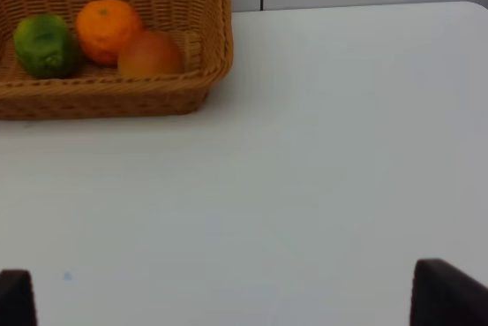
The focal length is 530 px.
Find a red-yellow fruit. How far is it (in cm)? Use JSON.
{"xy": [149, 53], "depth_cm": 51.9}
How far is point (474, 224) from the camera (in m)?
0.433
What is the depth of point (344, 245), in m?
0.428
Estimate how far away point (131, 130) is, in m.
0.537
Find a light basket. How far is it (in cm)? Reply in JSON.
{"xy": [82, 102], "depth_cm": 51.5}
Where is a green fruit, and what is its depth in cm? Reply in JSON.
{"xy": [45, 46], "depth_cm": 54.0}
